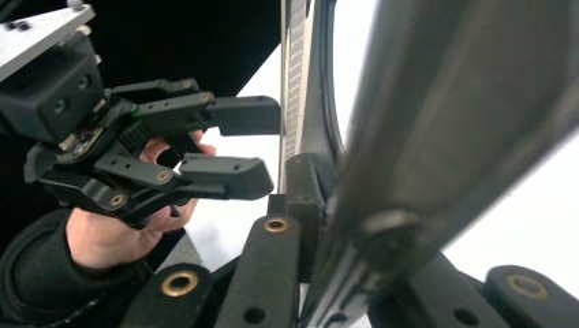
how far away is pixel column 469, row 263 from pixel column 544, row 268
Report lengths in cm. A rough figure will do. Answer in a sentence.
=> From pixel column 544, row 268 to pixel column 469, row 263 it is 3 cm.
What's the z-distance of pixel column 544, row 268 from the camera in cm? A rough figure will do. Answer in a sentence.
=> From the lens, pixel column 544, row 268 is about 16 cm away.
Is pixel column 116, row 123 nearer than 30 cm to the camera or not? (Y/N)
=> Y
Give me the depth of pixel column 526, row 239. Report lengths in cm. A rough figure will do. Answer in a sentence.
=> From where the picture was taken, pixel column 526, row 239 is about 17 cm away.
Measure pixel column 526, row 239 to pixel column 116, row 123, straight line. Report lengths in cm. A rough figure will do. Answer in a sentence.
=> The actual distance between pixel column 526, row 239 and pixel column 116, row 123 is close to 25 cm.
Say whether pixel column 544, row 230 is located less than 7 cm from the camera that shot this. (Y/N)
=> N
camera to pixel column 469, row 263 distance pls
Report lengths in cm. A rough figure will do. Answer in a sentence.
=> Measured from the camera, pixel column 469, row 263 is 18 cm away.
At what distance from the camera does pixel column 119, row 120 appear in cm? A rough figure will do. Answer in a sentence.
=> Pixel column 119, row 120 lies at roughly 18 cm from the camera.
